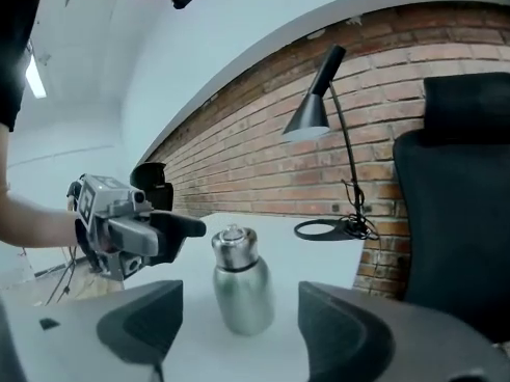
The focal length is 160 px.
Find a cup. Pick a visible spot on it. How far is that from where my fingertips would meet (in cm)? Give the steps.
Where the fingertips would meet: pixel (228, 278), depth ≈ 10.7 cm
Cup: pixel (241, 284), depth ≈ 15.3 cm
Ahead = object depth - fingertip depth = 15.3 - 10.7 = 4.6 cm
Right of the fingertips ≈ 1.0 cm
Down from the fingertips ≈ 3.1 cm
Straight-line distance = √(ahead² + right² + down²) = √(4.6² + 1.0² + 3.1²) = 5.6 cm
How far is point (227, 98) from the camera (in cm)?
75.4
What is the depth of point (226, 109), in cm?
78.0
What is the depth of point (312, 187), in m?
0.56
